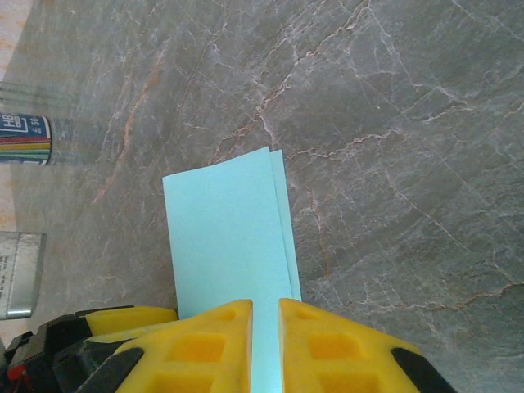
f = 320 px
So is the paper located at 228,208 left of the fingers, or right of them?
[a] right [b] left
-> b
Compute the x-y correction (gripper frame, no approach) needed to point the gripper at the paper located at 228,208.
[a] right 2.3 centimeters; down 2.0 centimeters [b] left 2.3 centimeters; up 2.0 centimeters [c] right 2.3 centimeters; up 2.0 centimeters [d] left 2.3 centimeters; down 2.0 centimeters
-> d
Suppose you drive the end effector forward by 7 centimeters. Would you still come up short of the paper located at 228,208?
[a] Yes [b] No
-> a
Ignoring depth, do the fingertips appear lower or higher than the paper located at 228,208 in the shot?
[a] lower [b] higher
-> a
